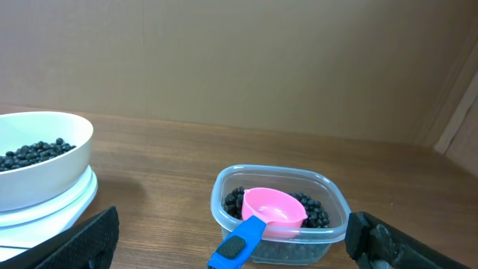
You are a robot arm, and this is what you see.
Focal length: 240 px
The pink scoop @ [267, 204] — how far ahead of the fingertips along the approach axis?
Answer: about 17.3 centimeters
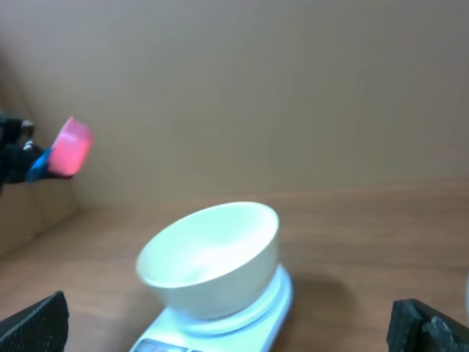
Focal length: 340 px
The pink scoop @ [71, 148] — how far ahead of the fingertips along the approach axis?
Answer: about 33.0 centimeters
